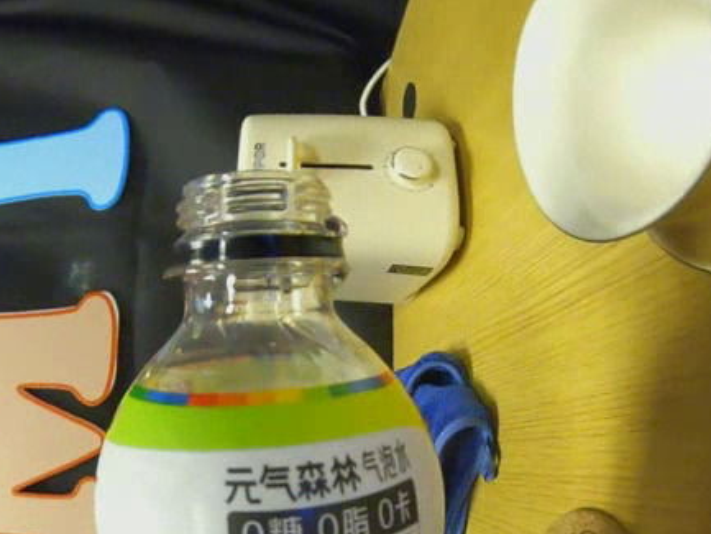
Where along the depth axis is point x=642, y=482, counting from the camera? In inches, please.
about 6.9 in
Give me the range from the camera to point x=363, y=15. In inches, please.
about 32.0 in
What's the as-the-crow-flies distance from point x=595, y=423 to point x=637, y=436? In inches, please.
about 1.4 in
Compute the depth of point x=637, y=436 in camera coordinates. In inches, please.
about 7.4 in
Can you see whether point x=595, y=423 or point x=33, y=526 is farther from the camera?
point x=33, y=526
Hey, which is nearer the camera, point x=445, y=74 or point x=224, y=306?
point x=224, y=306
